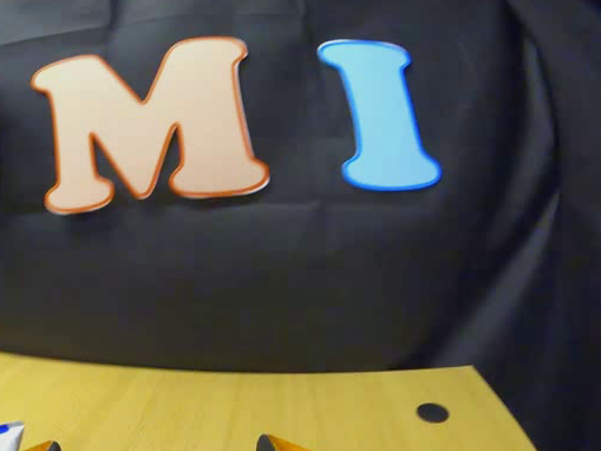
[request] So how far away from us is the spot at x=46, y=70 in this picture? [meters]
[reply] Roughly 0.493m from the viewpoint.
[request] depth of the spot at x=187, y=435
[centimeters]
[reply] Its depth is about 41.3cm.
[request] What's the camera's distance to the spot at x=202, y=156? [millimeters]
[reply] Looks like 574mm.
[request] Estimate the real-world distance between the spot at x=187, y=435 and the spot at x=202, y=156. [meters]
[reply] About 0.466m, straight-line.
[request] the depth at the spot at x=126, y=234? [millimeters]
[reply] 565mm.
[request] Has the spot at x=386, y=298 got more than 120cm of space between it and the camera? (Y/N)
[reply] N
